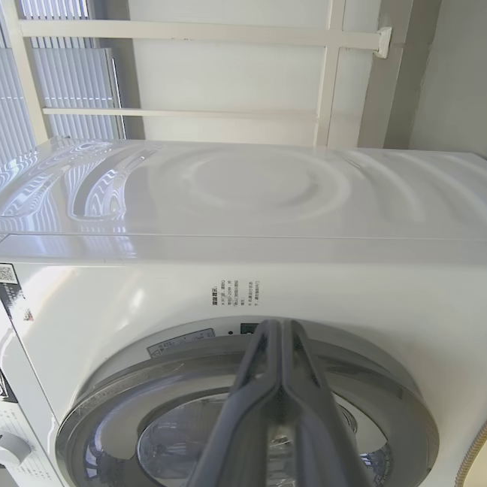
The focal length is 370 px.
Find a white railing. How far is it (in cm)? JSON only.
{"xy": [24, 28], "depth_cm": 81.3}
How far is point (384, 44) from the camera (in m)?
0.883
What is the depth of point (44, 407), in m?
0.430
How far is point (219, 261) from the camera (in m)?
0.333
